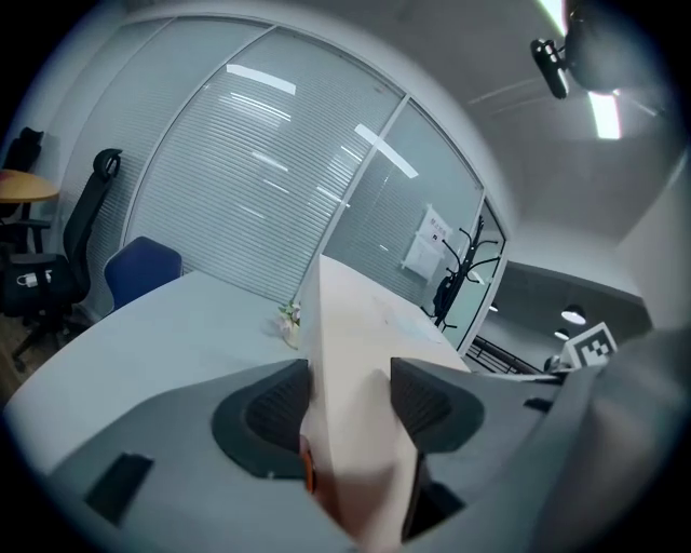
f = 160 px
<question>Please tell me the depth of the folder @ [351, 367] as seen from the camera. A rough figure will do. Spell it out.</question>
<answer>Ten centimetres.</answer>
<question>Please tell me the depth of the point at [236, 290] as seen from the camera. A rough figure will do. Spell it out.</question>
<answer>Sixty-eight centimetres.</answer>
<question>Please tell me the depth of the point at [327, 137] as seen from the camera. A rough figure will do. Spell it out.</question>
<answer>Sixty-nine centimetres.</answer>
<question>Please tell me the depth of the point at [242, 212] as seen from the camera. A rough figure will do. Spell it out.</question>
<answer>Sixty-five centimetres.</answer>
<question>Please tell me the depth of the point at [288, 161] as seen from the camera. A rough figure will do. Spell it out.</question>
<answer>Sixty-seven centimetres.</answer>
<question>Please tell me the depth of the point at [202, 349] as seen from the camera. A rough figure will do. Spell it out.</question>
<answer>Thirty centimetres.</answer>
